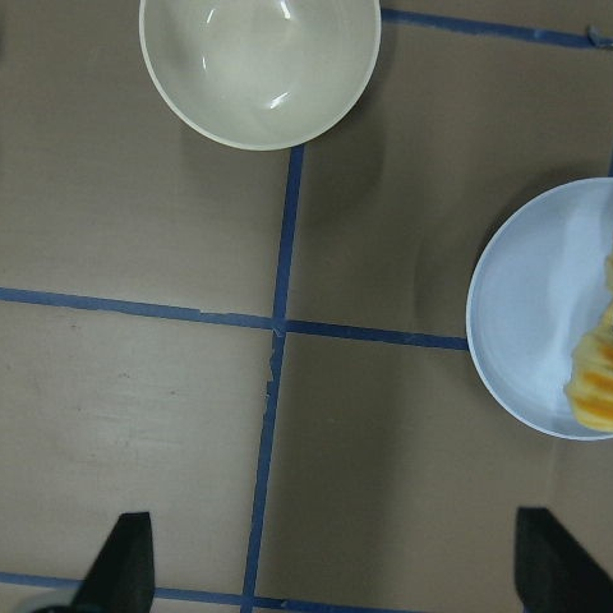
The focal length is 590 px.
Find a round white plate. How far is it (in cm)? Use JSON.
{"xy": [538, 293], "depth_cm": 46.7}
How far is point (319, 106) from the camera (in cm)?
40.4
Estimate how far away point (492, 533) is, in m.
0.498
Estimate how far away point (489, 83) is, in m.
0.445
